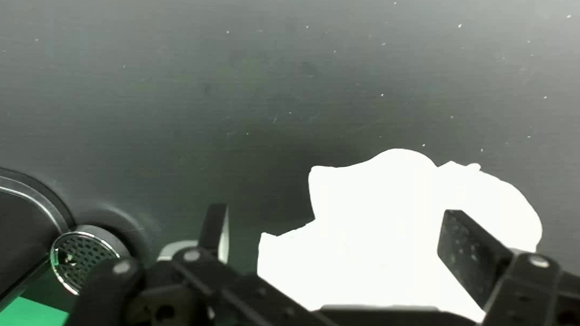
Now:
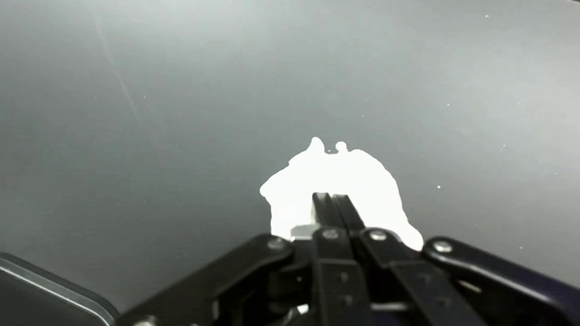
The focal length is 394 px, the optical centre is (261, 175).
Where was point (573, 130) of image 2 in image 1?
out of view
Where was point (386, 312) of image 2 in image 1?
on the gripper
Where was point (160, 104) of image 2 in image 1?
out of view
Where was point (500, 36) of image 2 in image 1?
out of view
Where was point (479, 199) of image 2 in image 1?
out of view
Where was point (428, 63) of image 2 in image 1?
out of view
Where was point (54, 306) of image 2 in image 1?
out of view
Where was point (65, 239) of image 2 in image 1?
out of view
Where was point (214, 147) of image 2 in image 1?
out of view
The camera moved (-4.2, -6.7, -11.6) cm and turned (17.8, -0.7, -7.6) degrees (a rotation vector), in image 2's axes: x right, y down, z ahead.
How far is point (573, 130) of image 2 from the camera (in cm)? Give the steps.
Match in image 1: out of view, so can't triangulate
Estimated depth ≈ 39.1 cm
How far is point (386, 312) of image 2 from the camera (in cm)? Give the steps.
Match in image 1: it moves with the camera, so can't triangulate
Estimated depth ≈ 9.5 cm
